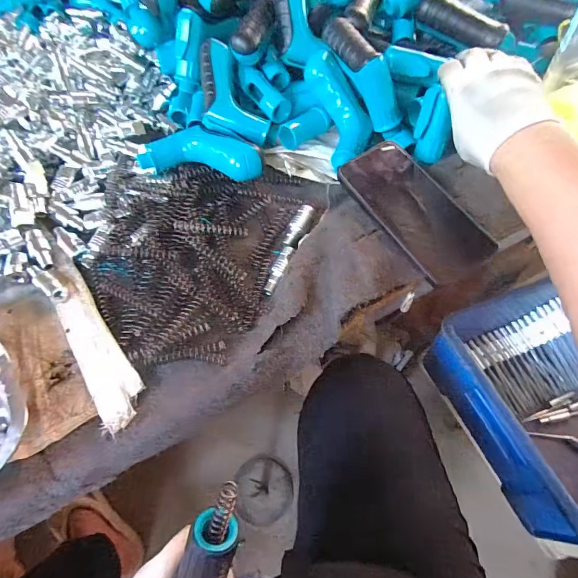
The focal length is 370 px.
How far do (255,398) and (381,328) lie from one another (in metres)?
0.34

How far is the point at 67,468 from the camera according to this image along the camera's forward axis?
1.025 ft

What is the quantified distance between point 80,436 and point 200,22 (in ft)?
1.53

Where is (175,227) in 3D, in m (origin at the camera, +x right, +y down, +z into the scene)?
(-0.121, -0.066, 0.392)

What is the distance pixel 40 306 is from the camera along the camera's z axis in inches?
14.98

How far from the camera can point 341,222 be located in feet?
1.20

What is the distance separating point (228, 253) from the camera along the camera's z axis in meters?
0.38

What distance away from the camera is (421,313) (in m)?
0.80

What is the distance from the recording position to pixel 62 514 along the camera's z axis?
76.2cm

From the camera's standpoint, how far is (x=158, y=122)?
0.48 meters

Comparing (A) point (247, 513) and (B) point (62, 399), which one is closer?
(B) point (62, 399)

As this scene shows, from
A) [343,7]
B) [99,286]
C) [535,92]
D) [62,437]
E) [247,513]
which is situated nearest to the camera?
[535,92]

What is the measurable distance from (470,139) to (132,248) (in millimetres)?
343

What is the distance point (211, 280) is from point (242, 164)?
0.432 ft

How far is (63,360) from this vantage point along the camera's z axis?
0.35m

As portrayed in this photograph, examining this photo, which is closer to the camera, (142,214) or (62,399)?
(62,399)

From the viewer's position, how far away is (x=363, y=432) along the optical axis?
0.47 m

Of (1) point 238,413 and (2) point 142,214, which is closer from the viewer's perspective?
(2) point 142,214

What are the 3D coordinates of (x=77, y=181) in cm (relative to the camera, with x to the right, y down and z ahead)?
(-25.4, -12.9, 44.2)

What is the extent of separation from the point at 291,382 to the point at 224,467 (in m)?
0.24

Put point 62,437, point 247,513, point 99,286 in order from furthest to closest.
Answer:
point 247,513 > point 99,286 > point 62,437

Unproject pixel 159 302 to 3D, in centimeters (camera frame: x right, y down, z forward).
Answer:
(-12.9, 1.4, 36.6)

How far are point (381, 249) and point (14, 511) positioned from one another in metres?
0.38
